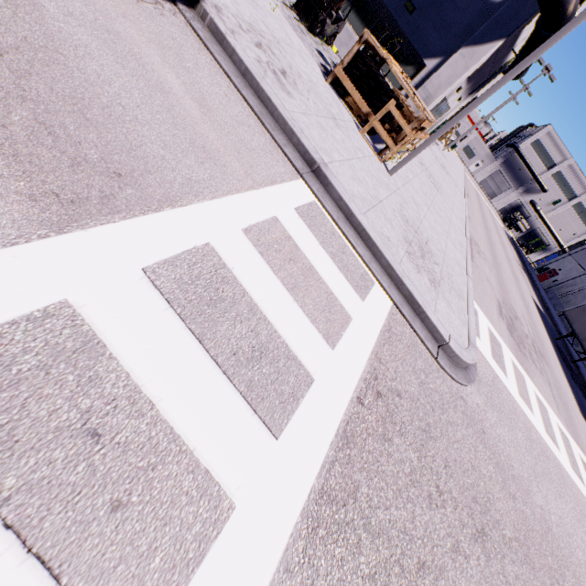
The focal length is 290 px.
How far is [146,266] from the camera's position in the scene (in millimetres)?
2490

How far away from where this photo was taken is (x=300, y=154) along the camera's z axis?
5594mm

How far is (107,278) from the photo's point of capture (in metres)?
2.23

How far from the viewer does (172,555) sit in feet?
5.74

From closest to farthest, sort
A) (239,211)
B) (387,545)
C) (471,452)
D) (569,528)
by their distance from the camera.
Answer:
(387,545) < (239,211) < (471,452) < (569,528)

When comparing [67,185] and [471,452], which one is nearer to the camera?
[67,185]

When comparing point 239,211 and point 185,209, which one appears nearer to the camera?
point 185,209

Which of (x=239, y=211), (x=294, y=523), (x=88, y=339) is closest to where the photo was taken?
(x=88, y=339)

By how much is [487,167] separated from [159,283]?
82.9 meters

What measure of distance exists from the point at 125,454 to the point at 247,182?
3.46m

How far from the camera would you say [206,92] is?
4.50 metres

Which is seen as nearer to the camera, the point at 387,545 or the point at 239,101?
the point at 387,545

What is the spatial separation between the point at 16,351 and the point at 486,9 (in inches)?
697

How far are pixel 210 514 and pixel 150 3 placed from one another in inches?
268

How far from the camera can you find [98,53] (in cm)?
330

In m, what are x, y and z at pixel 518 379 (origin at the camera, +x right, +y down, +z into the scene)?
(7.18, 2.75, 9.32)

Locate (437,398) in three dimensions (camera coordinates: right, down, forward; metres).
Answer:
(2.44, 1.79, 4.96)

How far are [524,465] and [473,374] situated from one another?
2.08m

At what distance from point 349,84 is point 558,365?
19.5 meters

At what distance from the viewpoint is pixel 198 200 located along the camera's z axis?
129 inches

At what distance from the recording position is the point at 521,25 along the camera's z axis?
11.2 meters

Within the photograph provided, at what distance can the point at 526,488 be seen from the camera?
18.9 ft

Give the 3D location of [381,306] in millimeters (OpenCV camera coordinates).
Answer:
(1554, 233, 5152)
